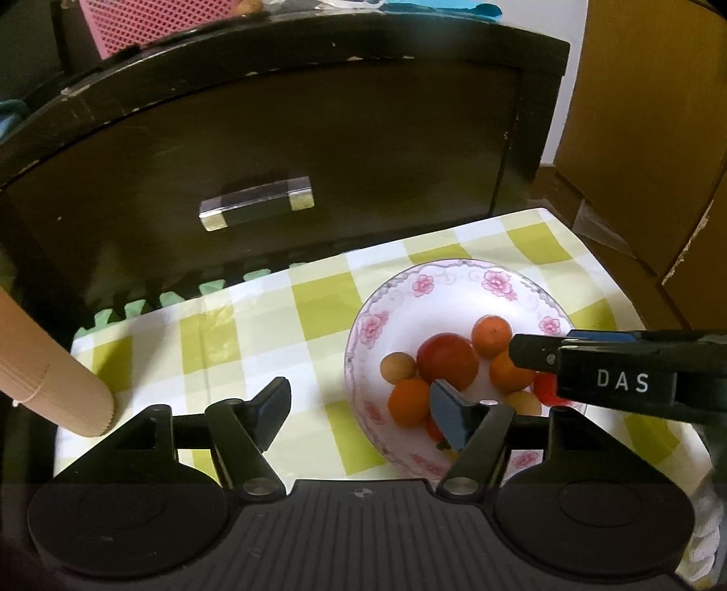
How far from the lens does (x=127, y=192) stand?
21.3cm

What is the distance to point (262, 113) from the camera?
0.204m

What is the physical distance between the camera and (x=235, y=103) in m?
0.192

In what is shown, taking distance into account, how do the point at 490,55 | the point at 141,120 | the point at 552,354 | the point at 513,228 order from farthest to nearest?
1. the point at 513,228
2. the point at 490,55
3. the point at 141,120
4. the point at 552,354

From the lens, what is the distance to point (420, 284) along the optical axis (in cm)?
27.6

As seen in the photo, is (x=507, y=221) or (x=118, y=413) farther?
(x=507, y=221)

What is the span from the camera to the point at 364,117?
0.744 feet

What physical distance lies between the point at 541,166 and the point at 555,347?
847 millimetres

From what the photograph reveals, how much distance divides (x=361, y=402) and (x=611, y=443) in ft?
0.554

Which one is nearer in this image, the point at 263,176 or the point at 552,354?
the point at 552,354

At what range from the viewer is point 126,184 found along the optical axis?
0.208 meters

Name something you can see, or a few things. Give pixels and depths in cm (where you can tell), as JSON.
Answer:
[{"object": "tan ribbed roll", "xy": [50, 378]}, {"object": "large red tomato", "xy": [448, 362], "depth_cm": 21.9}]

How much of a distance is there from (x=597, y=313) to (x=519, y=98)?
0.209 meters

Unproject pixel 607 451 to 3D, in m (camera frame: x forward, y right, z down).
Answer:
(0.062, 0.061, 0.036)

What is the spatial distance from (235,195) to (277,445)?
194mm

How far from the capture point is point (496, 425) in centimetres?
8.6

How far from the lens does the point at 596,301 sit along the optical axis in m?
0.271

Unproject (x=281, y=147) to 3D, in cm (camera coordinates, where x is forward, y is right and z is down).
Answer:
(22.9, -6.0, -11.9)
